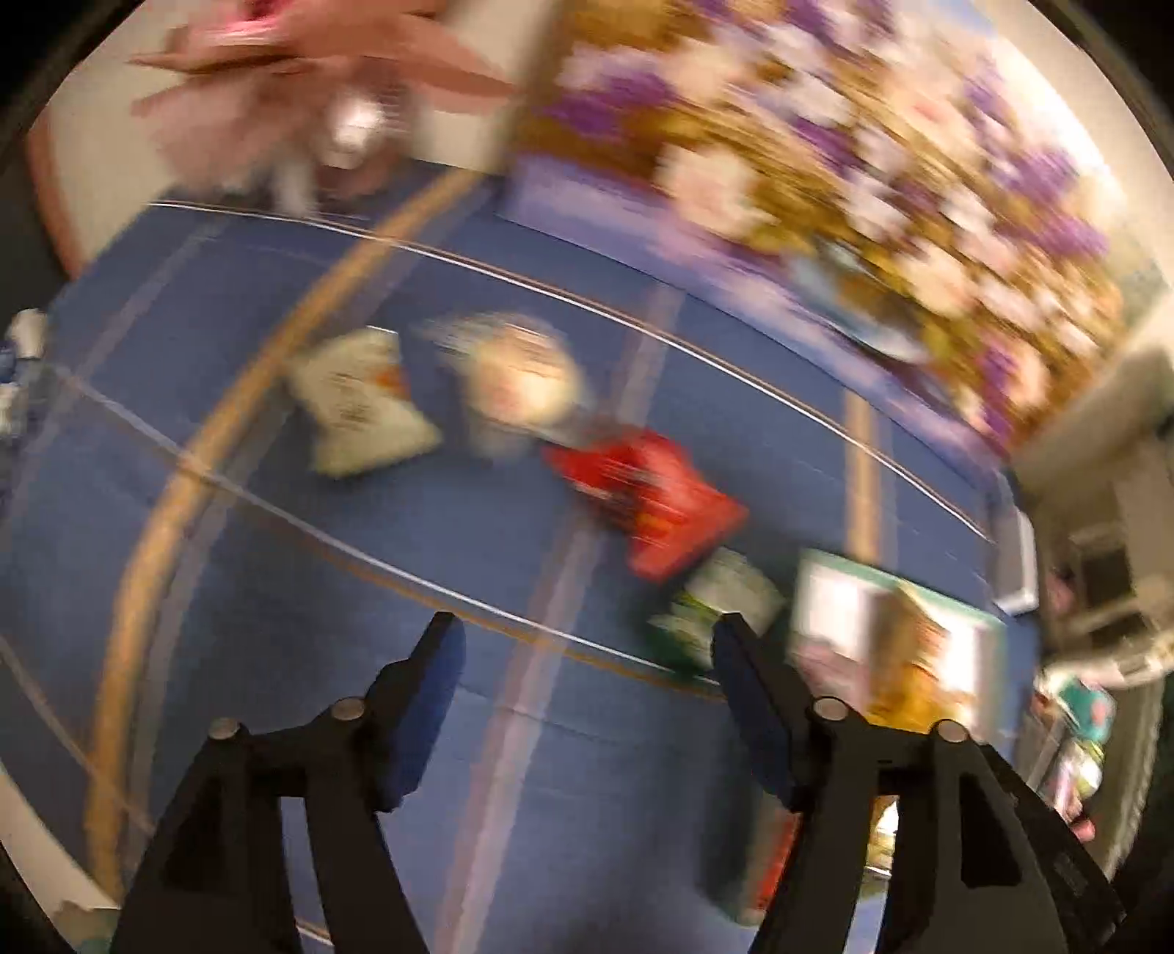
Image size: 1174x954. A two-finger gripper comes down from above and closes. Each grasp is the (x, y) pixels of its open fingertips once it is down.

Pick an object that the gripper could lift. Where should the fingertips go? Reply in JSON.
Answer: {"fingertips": [[293, 429], [415, 377]]}

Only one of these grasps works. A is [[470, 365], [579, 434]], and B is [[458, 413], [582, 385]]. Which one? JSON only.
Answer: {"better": "B", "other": "too_narrow"}

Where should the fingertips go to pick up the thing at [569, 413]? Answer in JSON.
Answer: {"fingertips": [[473, 456], [584, 384]]}

